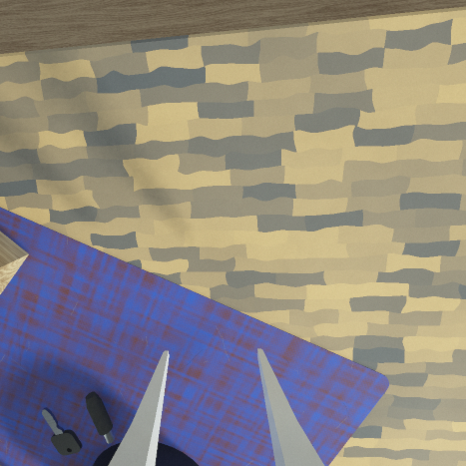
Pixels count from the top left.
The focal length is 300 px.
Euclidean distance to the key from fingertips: 16.1 cm
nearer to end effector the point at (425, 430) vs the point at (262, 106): the point at (262, 106)
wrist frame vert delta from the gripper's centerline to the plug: down: 8.2 cm
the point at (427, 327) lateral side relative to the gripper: right
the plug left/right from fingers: left: 7.7 cm
